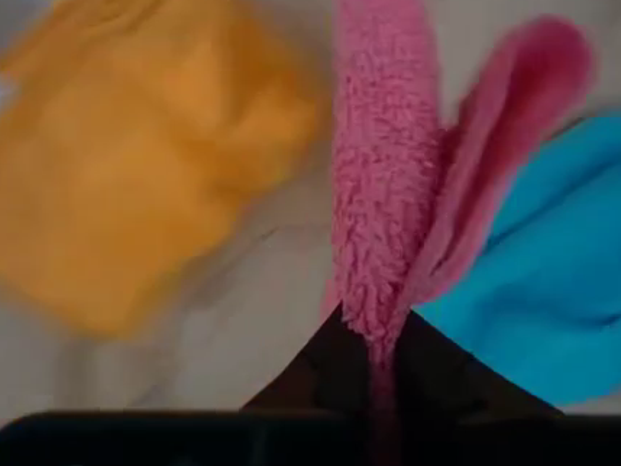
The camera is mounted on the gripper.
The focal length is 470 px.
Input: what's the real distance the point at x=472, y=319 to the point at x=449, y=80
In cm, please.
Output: 13.8
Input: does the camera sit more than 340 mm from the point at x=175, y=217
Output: no
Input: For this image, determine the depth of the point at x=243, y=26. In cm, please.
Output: 22.3
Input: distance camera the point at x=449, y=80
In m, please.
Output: 0.249
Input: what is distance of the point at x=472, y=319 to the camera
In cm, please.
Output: 27.5
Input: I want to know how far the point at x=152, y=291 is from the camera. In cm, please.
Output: 26.8
